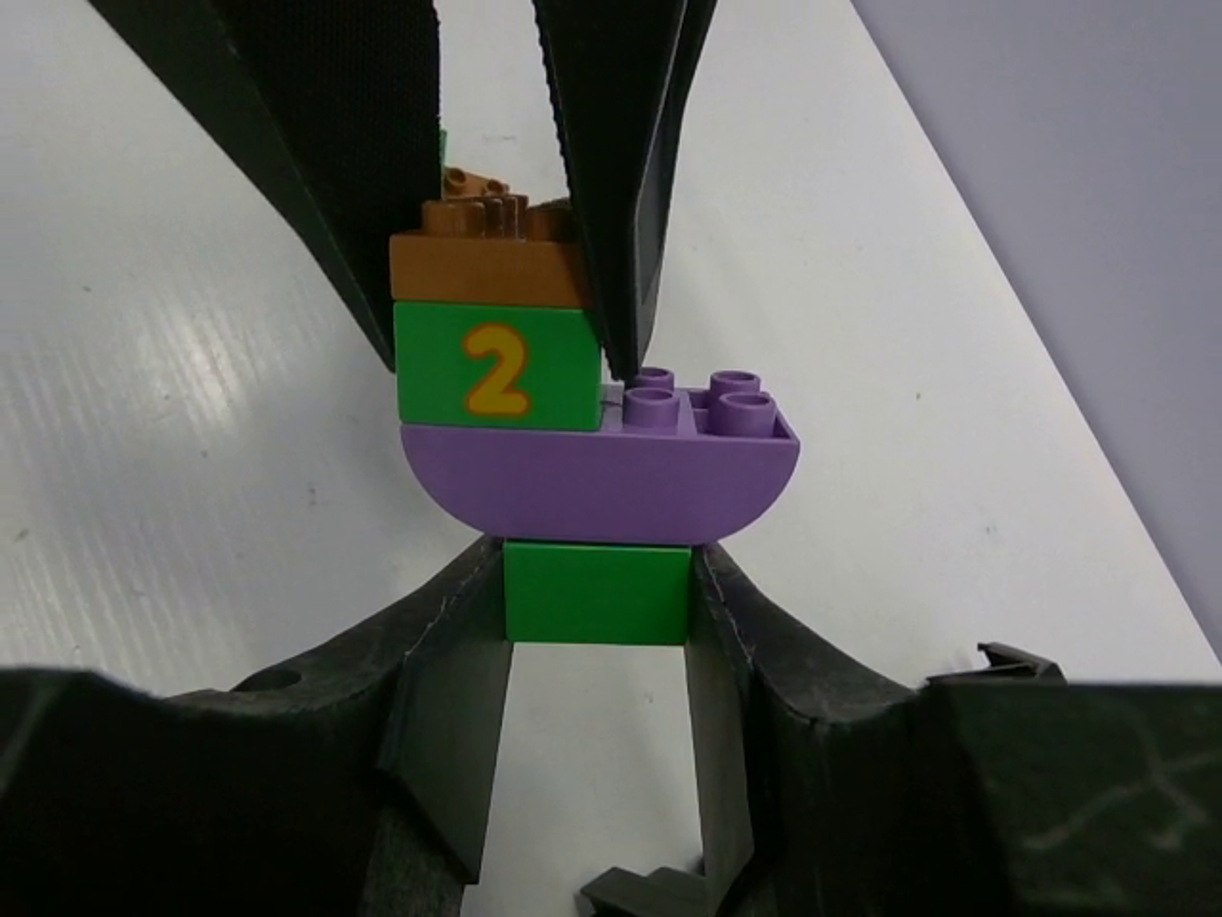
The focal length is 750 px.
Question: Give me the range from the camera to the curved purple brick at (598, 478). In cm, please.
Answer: ~12 centimetres

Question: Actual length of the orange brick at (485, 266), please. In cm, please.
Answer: ~3 centimetres

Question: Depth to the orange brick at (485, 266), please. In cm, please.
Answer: ~10 centimetres

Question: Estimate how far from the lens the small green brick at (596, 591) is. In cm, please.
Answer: ~13 centimetres

